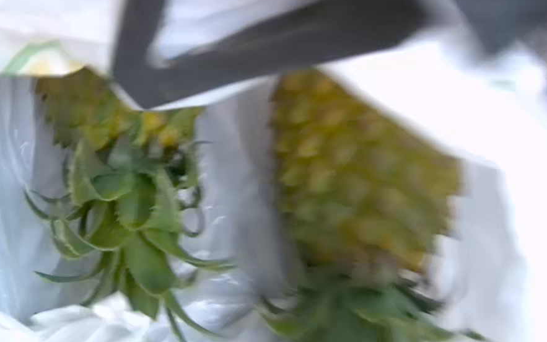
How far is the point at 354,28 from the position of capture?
83 mm

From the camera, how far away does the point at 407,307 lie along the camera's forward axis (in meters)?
0.19

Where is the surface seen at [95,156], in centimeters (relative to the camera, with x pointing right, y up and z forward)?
(-8.3, 0.6, 18.2)

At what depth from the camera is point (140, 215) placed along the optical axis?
18.4cm

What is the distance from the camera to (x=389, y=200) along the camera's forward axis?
18.8 cm

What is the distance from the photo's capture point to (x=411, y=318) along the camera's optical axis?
0.19 metres

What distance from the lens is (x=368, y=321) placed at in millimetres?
182

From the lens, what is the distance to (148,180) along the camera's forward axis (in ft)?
0.62

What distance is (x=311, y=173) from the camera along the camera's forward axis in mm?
195

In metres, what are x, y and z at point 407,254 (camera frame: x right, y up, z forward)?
(0.057, -0.035, 0.193)

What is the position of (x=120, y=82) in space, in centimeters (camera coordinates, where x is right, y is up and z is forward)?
(-4.4, 2.4, 11.4)

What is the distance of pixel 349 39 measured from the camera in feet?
0.28
